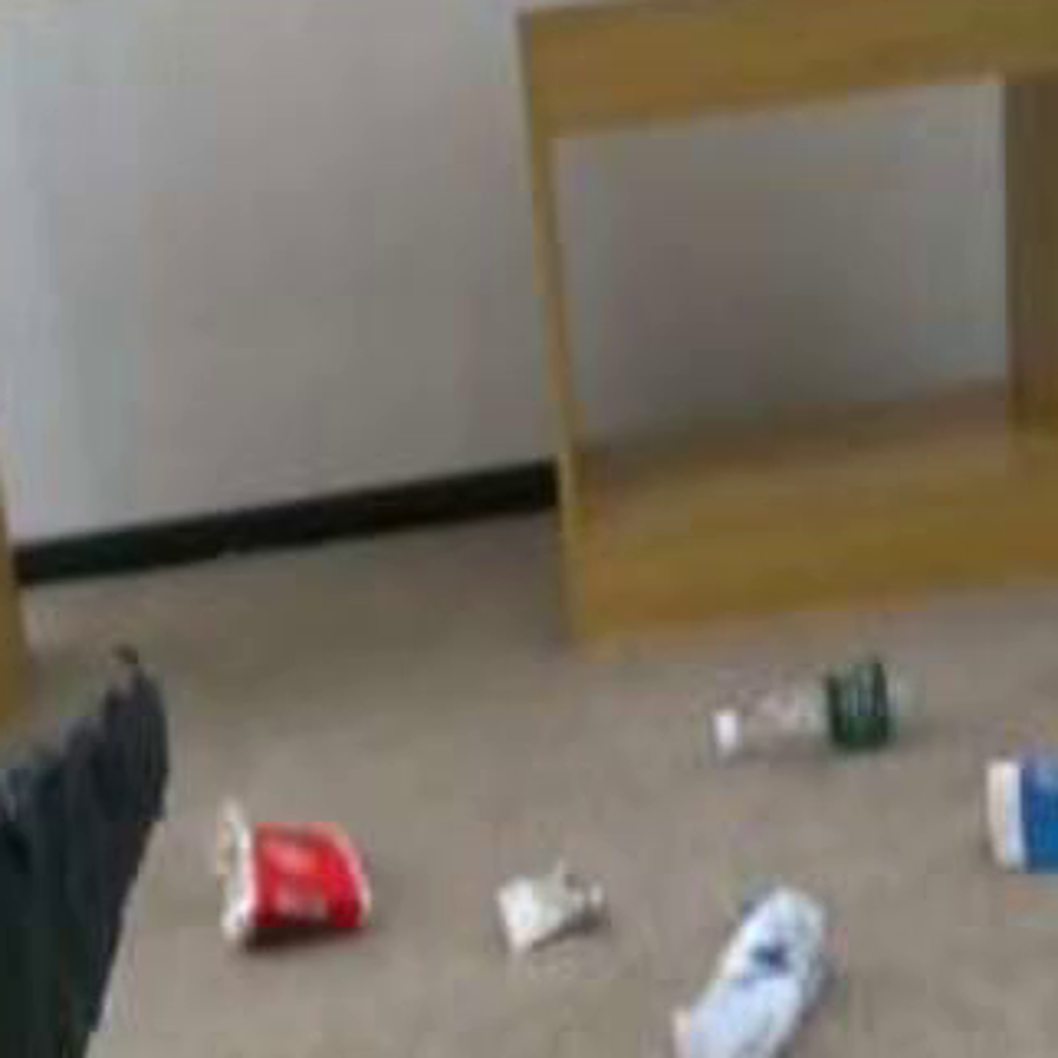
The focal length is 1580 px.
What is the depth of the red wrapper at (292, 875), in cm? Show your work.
Real size: about 10.6 cm
Endpoints: (221, 875), (363, 875)
Size in pixels = 363 - 221 = 142 px
Distance = focal length * real size / size in pixels = 1580 * 10.6 / 142 = 117.9 cm
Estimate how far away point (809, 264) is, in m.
2.016
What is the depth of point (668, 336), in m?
2.027
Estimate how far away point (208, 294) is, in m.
1.991
